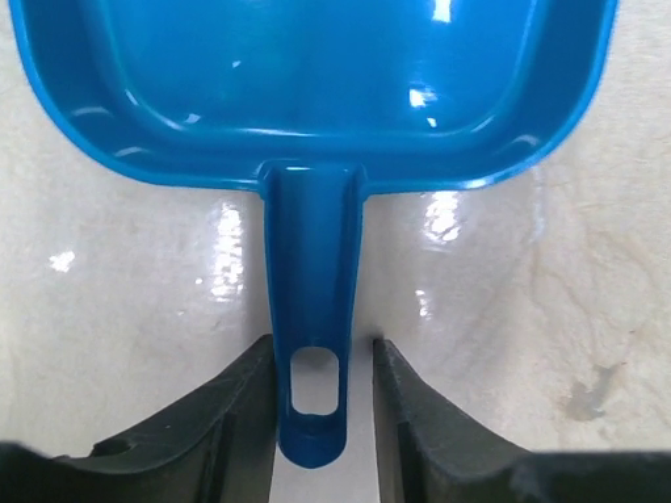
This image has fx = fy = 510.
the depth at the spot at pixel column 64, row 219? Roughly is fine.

138 millimeters

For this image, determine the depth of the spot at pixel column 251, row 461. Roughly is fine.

95 millimeters

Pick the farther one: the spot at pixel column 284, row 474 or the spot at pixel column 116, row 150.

the spot at pixel column 284, row 474

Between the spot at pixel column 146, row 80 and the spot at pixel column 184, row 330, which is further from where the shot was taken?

the spot at pixel column 184, row 330

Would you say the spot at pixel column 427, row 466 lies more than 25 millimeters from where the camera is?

yes

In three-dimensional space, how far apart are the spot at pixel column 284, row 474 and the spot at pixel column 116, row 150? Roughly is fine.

116 millimeters

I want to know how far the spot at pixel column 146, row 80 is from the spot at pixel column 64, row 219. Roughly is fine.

44 millimeters

